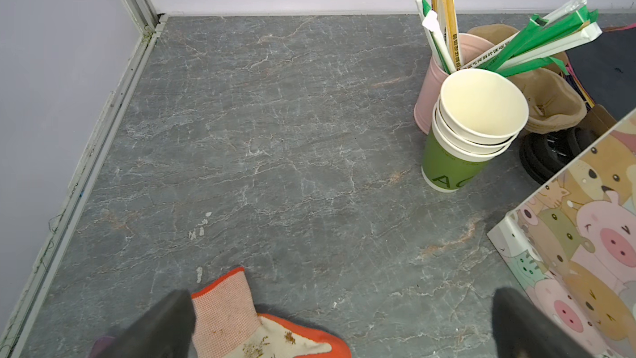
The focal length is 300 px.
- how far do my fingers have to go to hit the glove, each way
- left 8.1 cm, down 21.8 cm, forward 11.3 cm
